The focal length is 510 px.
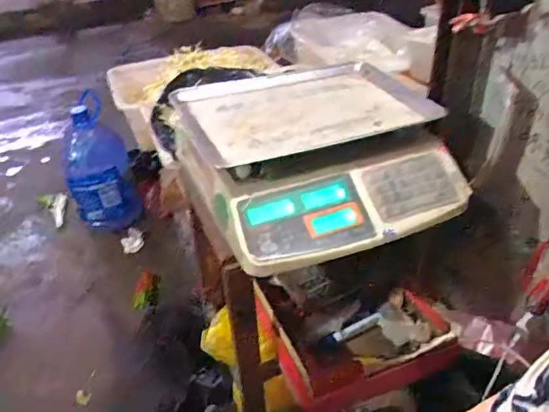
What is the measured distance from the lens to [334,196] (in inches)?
24.79

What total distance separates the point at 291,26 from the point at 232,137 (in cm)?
81.9

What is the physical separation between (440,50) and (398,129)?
16.1 centimetres

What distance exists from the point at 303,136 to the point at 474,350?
436 mm

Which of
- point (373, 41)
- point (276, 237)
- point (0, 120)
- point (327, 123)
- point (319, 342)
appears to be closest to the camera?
point (276, 237)

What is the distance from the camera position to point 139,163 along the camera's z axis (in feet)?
4.984

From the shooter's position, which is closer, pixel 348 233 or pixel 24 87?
pixel 348 233

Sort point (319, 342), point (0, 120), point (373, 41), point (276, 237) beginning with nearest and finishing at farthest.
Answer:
1. point (276, 237)
2. point (319, 342)
3. point (373, 41)
4. point (0, 120)

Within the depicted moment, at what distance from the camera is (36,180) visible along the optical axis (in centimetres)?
182.7

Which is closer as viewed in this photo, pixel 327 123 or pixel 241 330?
pixel 327 123

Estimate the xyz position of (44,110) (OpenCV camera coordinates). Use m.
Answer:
(-0.975, -0.406, 2.162)

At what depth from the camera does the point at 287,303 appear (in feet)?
2.562

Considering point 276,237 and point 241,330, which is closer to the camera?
point 276,237

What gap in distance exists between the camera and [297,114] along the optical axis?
72.1 centimetres

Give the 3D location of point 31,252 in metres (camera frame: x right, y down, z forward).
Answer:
(-0.742, 0.142, 1.553)

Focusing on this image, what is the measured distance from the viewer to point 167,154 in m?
0.848

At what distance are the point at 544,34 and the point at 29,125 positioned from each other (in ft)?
6.549

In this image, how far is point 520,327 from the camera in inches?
28.92

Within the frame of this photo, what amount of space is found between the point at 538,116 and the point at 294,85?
361mm

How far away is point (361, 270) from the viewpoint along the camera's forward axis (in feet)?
2.686

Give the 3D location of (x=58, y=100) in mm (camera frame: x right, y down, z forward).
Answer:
(-946, -462, 2230)

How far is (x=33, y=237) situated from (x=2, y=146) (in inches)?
28.08

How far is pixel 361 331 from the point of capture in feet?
2.614
